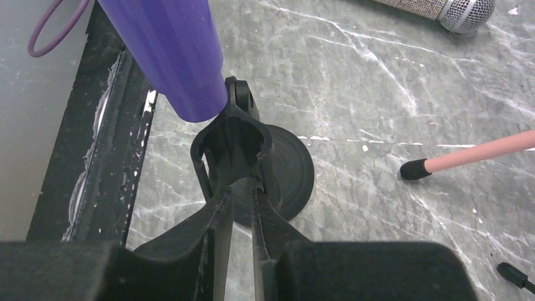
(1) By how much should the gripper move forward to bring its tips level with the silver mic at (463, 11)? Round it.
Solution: The forward offset of the silver mic at (463, 11) from the gripper's fingertips along the approach axis is 25 centimeters.
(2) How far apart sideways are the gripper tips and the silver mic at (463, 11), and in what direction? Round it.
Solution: The side offset from the fingertips to the silver mic at (463, 11) works out to 24 centimeters to the right.
